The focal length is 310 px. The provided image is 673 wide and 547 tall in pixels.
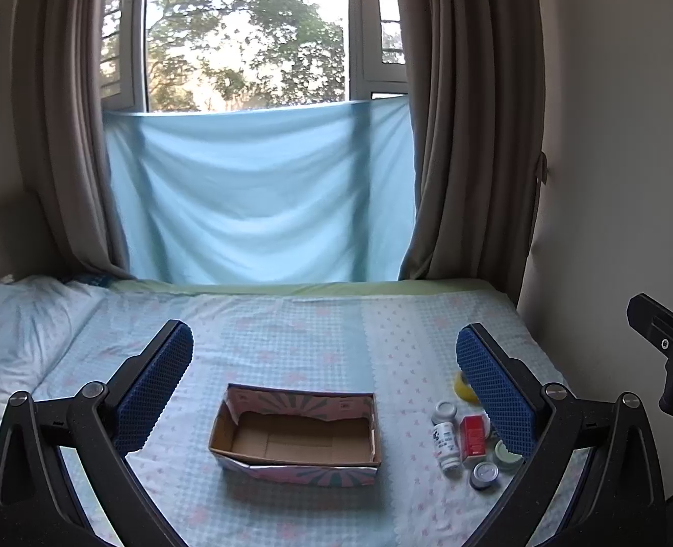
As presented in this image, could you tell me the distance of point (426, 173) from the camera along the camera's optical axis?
0.927 meters

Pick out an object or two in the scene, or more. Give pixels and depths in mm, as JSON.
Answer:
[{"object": "bed", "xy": [306, 331], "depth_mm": 903}, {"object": "blue cloth", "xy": [255, 198], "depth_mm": 1156}, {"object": "empty open cardboard box", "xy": [297, 436], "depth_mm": 613}]

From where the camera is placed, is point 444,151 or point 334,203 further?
point 334,203

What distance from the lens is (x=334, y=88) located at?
1.005 m

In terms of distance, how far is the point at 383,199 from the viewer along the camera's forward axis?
1179 mm

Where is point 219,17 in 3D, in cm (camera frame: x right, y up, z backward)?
(-44.0, 94.9, -82.7)

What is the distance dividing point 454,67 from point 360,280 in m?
0.922

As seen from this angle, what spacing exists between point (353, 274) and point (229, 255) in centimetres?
53.4

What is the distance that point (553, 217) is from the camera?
2.882ft

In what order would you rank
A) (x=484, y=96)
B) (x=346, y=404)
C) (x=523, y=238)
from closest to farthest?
1. (x=346, y=404)
2. (x=484, y=96)
3. (x=523, y=238)

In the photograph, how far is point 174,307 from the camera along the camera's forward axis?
972 millimetres

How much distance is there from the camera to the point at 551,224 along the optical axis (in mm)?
890

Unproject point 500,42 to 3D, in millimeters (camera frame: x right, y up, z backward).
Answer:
(531, 702, -689)

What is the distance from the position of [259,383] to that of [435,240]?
723mm

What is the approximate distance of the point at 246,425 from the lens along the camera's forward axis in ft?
2.056

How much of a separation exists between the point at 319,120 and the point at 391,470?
3.518ft

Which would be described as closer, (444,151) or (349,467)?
(349,467)

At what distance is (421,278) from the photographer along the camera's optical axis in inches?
45.14
